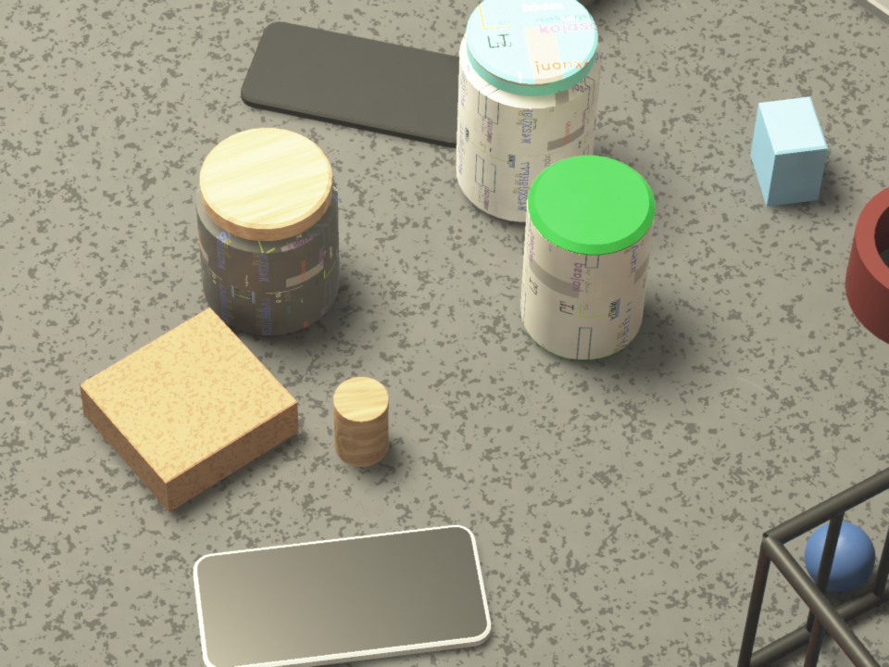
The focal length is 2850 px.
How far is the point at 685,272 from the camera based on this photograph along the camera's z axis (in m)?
1.756

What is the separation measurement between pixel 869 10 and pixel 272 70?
39.7cm

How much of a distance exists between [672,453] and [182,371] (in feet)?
0.954

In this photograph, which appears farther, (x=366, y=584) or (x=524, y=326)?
(x=524, y=326)

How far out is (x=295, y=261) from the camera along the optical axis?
5.455 ft

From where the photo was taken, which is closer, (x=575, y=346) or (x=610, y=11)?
(x=575, y=346)

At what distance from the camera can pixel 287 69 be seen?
184.0cm

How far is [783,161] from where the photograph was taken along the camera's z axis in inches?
69.05

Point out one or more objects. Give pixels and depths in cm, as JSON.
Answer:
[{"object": "block", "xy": [788, 151], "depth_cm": 174.8}, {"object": "ball", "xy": [845, 560], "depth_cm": 158.9}]

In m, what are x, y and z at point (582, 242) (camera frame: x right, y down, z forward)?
(0.078, -0.052, 1.627)

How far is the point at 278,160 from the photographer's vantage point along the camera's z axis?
1.666m

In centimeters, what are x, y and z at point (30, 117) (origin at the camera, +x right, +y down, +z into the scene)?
(-26.5, -13.8, 182.2)

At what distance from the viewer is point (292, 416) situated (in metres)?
1.661

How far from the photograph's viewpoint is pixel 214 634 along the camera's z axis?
158.5 cm

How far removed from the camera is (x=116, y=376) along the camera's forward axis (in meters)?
1.662

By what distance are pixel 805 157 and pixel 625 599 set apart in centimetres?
31.8

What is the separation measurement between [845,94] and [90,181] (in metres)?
0.489

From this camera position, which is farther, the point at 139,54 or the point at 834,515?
the point at 139,54
